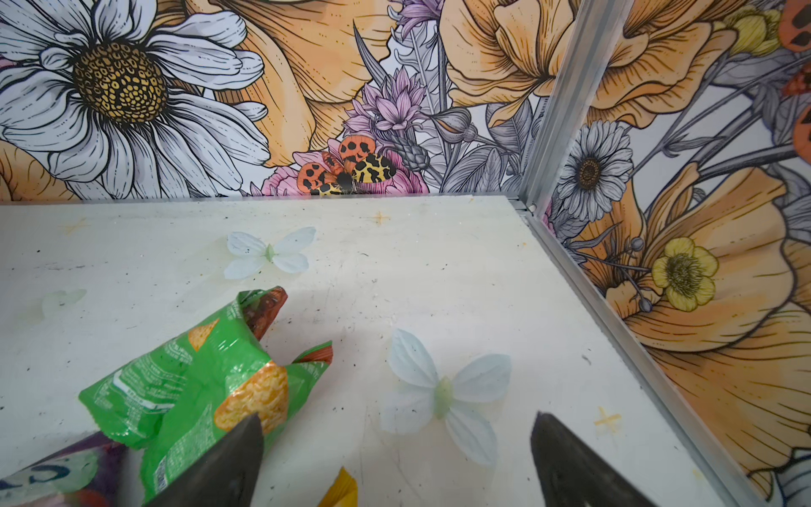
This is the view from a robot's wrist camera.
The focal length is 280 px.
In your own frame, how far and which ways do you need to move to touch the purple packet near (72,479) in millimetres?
172 millimetres left, 74 millimetres down, 28 millimetres forward
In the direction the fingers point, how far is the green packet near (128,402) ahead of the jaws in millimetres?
59 millimetres
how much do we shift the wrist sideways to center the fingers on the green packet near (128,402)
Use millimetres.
161 millimetres left
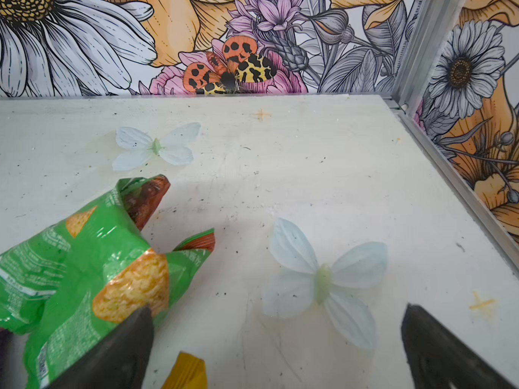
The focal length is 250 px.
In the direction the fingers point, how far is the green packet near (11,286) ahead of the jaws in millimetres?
48 millimetres
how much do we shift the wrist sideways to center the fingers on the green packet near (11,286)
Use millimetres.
157 millimetres left
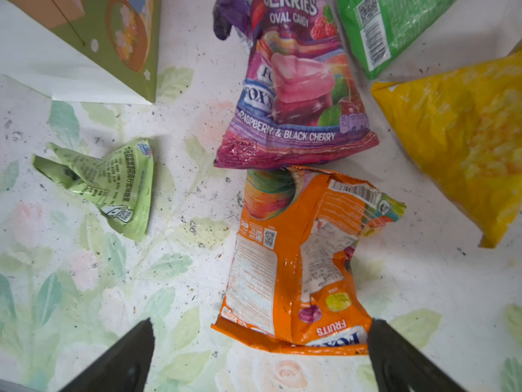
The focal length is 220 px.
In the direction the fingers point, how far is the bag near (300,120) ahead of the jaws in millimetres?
94 millimetres
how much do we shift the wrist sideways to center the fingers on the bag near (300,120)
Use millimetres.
29 millimetres right
